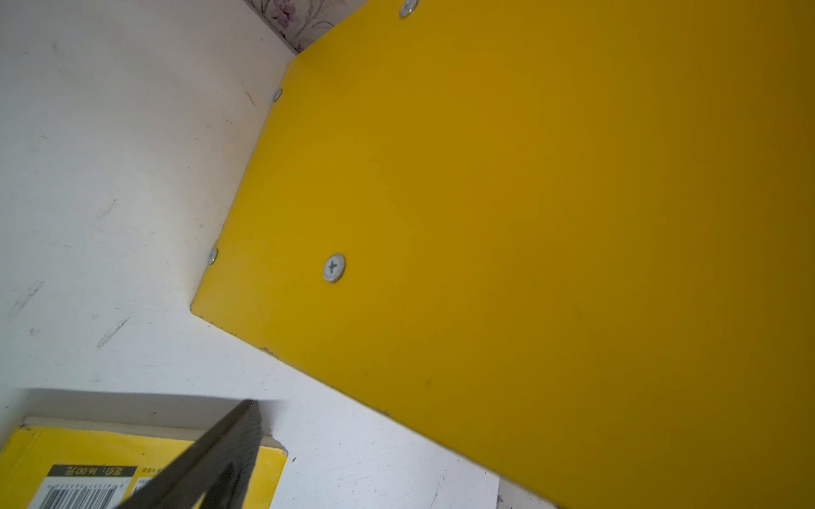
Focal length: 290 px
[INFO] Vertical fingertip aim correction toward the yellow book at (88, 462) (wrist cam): Down
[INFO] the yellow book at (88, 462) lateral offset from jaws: Left: 0.16 m
